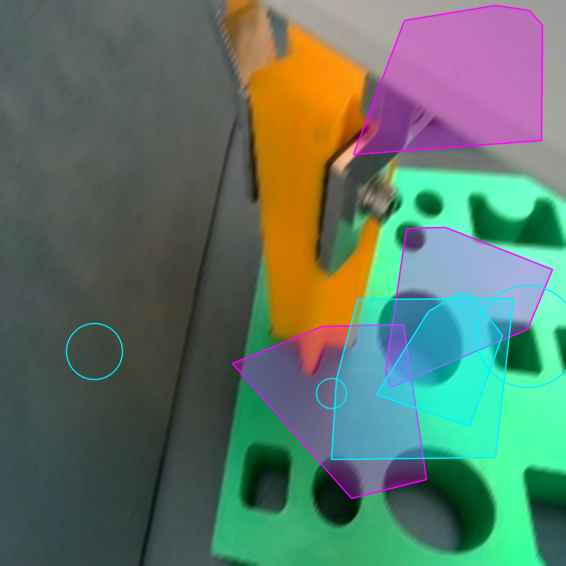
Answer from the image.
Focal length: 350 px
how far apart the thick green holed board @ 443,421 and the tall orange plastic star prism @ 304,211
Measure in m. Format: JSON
{"value_m": 0.130}
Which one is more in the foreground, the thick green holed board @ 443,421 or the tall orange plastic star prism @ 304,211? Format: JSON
{"value": "tall orange plastic star prism"}
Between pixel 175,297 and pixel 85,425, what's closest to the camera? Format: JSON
{"value": "pixel 85,425"}
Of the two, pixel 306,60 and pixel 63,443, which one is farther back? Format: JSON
{"value": "pixel 63,443"}
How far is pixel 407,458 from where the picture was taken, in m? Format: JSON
{"value_m": 0.205}
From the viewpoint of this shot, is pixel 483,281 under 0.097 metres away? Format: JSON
{"value": false}
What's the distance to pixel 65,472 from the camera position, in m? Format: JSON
{"value_m": 0.209}
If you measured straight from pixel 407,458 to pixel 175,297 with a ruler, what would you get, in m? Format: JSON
{"value_m": 0.201}
